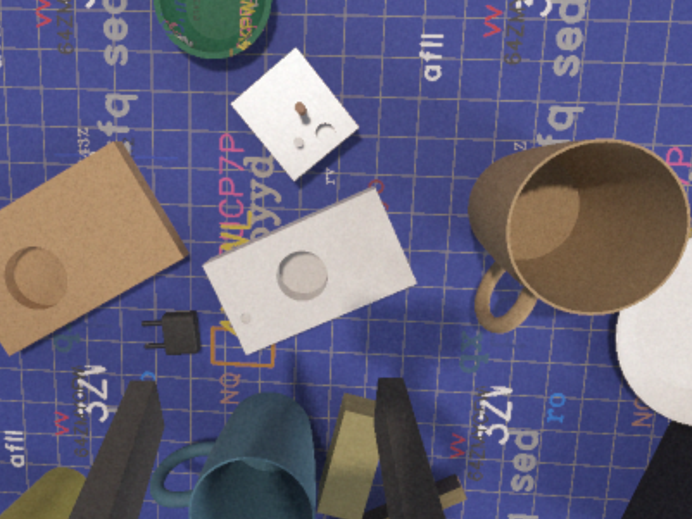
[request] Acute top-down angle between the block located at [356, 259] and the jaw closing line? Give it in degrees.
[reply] 24
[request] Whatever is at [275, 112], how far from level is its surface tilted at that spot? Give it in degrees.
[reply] 0
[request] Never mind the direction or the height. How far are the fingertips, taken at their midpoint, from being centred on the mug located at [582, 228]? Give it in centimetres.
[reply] 17
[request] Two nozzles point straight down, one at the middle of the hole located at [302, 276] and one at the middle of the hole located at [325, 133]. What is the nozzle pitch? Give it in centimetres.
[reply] 10
